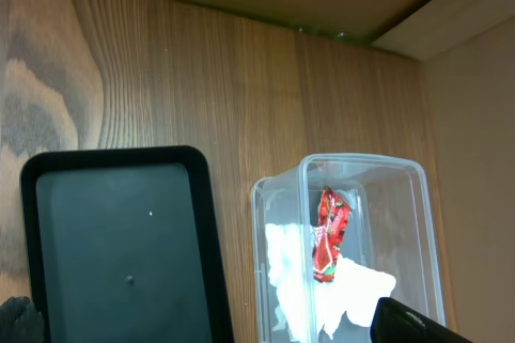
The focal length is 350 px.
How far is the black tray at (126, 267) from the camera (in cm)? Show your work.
True span ≈ 19.8 cm
Edge pixels: (31, 280), (220, 260)
Span in pixels = √((220 - 31)² + (280 - 260)²) = 190 px
Distance = focal length × true span / span in pixels = 350 × 19.8 / 190 = 36.5 cm
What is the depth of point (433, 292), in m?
0.42
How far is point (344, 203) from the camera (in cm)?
48.8
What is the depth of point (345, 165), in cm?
40.6
